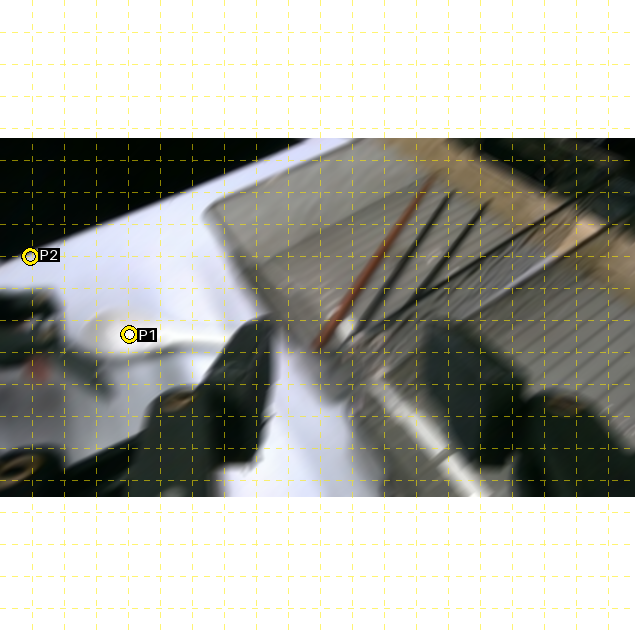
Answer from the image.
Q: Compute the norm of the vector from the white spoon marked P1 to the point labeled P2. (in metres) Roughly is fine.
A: 0.18 m
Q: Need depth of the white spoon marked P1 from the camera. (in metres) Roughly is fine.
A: 0.26 m
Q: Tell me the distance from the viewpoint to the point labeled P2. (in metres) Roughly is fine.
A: 0.34 m
